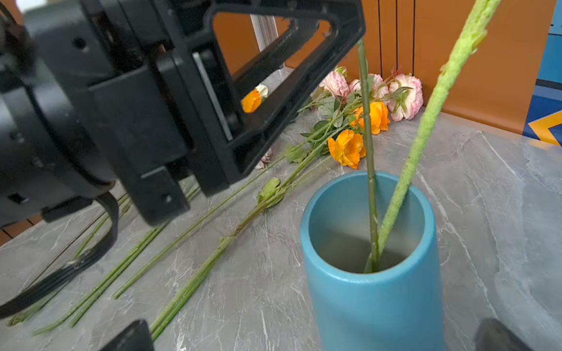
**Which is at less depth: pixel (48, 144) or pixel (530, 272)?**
pixel (48, 144)

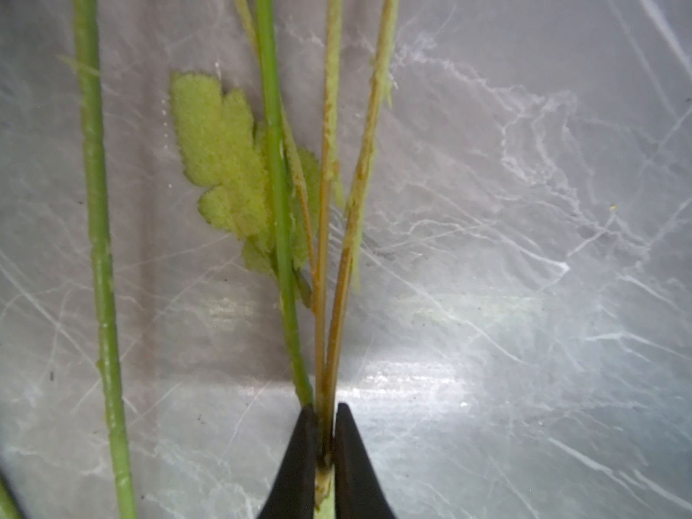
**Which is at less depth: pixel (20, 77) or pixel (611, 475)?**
pixel (20, 77)

